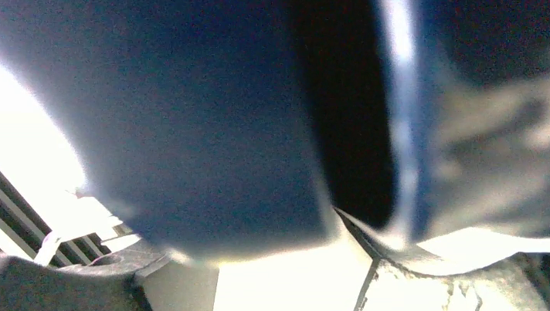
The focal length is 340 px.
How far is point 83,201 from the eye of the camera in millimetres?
1061

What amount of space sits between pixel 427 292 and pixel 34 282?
52mm

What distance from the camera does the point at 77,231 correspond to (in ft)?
3.607

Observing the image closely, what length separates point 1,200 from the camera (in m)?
1.312

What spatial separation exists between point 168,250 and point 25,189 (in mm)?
1199

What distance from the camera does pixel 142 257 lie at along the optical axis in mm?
74

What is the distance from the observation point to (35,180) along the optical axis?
100.5cm

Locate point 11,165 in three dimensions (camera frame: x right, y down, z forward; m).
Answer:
(-0.770, 0.029, 0.972)

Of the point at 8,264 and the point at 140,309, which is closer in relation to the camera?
the point at 8,264

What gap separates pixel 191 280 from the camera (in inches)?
3.57

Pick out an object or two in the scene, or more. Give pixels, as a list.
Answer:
- blurred blue box (202, 103)

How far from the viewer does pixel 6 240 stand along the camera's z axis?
1332mm

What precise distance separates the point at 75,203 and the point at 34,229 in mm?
475

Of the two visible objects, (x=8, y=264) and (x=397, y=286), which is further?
(x=397, y=286)

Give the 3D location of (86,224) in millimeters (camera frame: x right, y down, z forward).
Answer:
(-627, 228, 1106)

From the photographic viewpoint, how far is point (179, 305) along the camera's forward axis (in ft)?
0.260
